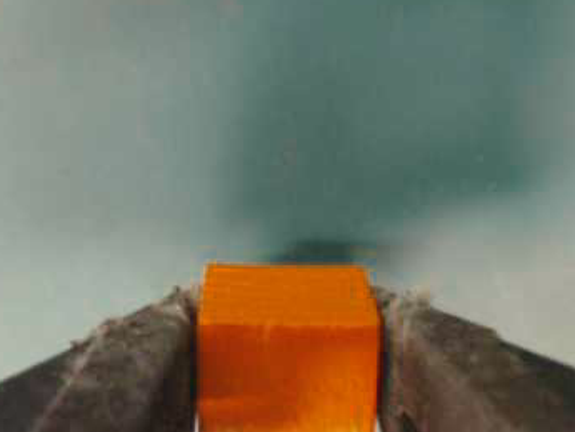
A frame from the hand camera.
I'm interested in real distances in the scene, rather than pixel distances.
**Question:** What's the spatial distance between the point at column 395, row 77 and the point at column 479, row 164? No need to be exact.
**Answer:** 16 millimetres

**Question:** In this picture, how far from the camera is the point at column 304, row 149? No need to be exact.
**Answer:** 141 millimetres

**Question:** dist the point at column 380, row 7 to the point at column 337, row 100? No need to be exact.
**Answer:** 13 millimetres

